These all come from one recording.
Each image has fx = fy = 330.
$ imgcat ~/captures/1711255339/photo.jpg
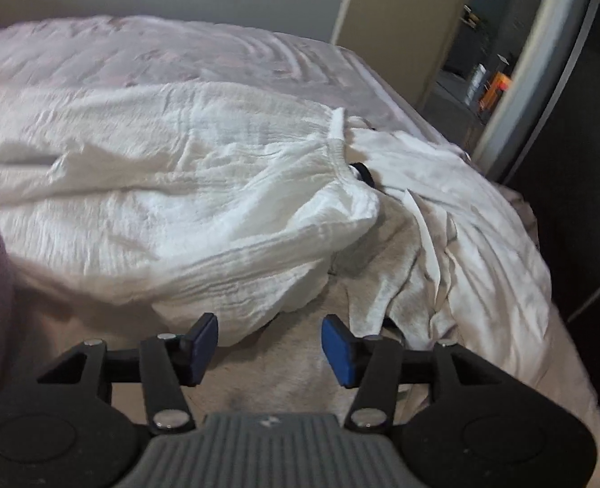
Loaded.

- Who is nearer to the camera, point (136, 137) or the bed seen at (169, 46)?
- Checking point (136, 137) against the bed seen at (169, 46), the one with less depth is point (136, 137).
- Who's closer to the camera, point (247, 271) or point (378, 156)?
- Of the two, point (247, 271) and point (378, 156), the one nearest the camera is point (247, 271).
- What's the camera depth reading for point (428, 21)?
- Along the camera's viewing axis, point (428, 21) is 165cm out.
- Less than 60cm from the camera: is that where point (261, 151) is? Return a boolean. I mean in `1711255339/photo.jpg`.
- True
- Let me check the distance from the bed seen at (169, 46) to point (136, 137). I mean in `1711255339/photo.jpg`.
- The distance separating the bed seen at (169, 46) and point (136, 137) is roughly 50cm.
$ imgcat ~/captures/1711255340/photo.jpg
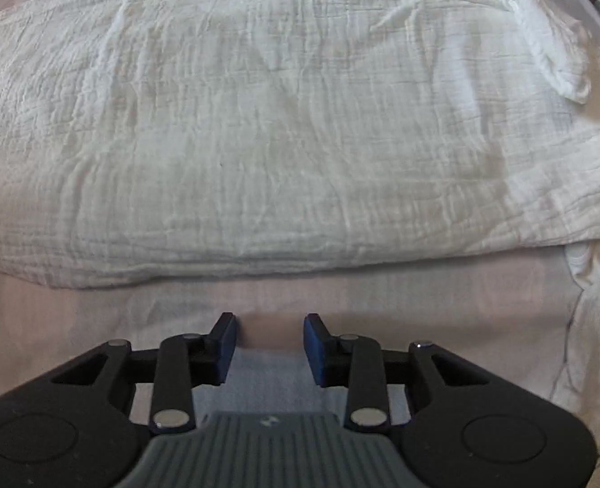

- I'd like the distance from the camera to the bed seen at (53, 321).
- The scene depth at the bed seen at (53, 321) is 15cm.
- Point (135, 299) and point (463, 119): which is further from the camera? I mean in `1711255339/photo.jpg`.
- Of the two, point (135, 299) and point (463, 119), the farther is point (463, 119).
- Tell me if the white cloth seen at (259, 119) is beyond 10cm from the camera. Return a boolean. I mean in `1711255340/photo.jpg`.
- True
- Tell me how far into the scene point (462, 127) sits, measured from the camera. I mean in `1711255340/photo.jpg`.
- Point (462, 127) appears at a camera distance of 20cm.
